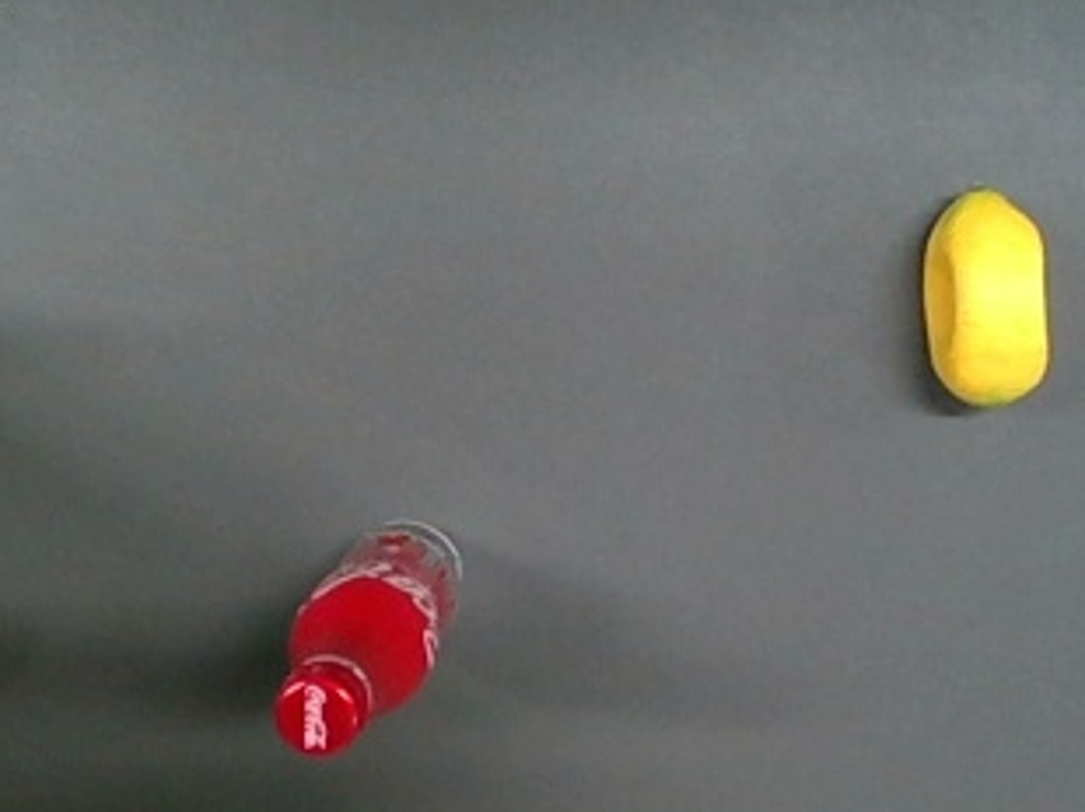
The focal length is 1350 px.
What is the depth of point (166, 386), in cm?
59.3
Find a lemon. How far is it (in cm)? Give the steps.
Location: (988, 299)
Endpoints: (978, 190), (989, 407)
Span in the image = √((989 - 978)² + (407 - 190)²) = 217 px
True span ≈ 8.8 cm
Depth = focal length × true span / span in the image = 1350 × 8.8 / 217 = 54.7 cm
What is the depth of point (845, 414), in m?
0.587
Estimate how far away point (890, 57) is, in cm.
55.8
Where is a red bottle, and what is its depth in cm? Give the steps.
Location: (365, 638)
Endpoints: (315, 588), (418, 691)
Span in the image = √((418 - 315)² + (691 - 588)²) = 146 px
True span ≈ 5.4 cm
Depth = focal length × true span / span in the image = 1350 × 5.4 / 146 = 49.9 cm
